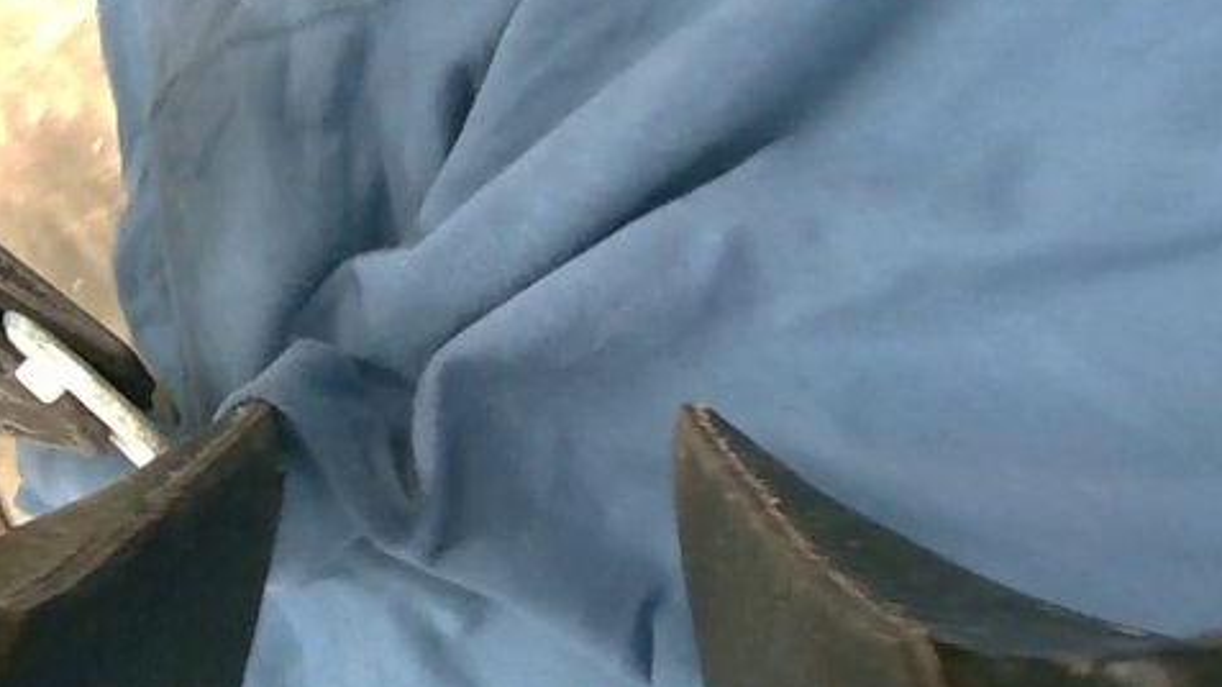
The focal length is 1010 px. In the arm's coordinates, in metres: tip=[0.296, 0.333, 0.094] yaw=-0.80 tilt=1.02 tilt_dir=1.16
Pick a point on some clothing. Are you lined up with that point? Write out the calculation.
Clothing: at (826, 80)
Where the gripper would land if it went straight down: (649, 407)
Offset right in the image ≈ 0.037 m
Offset up in the image ≈ 0.061 m
Image right, in the arm's axes = (cos(yaw), sin(yaw)) = (cos(-0.80), sin(-0.80)) = (0.697, -0.717)
Image up, in the arm's axes = (-sin(yaw), cos(yaw)) = (0.717, 0.697)
Move = offset right × image right + offset up × image up = 0.037 × (0.697, -0.717) + 0.061 × (0.717, 0.697) = (0.070, 0.016) m
Target = tip + move = (0.296, 0.333) + (0.070, 0.016) = (0.366, 0.349) m
Length of the move = √(0.070² + 0.016²) = 0.072 m
Lined up (within 0.02 m)? 0.072 ≥ 0.02, so no
